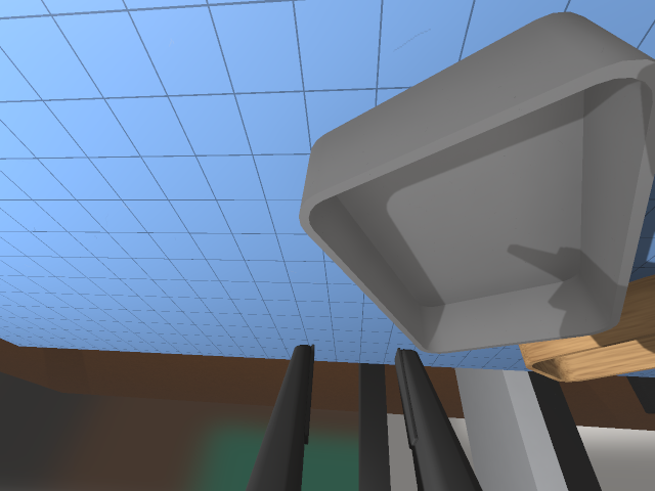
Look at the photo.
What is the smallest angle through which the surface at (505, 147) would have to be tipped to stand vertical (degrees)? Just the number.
90
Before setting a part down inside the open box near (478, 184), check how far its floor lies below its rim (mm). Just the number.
48
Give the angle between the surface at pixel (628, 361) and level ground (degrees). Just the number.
90
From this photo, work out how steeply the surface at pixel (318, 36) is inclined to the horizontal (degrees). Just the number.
0
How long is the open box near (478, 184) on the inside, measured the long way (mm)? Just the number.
219
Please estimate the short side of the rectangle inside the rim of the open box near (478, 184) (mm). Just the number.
139
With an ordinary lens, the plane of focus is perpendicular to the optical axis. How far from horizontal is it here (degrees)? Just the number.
51
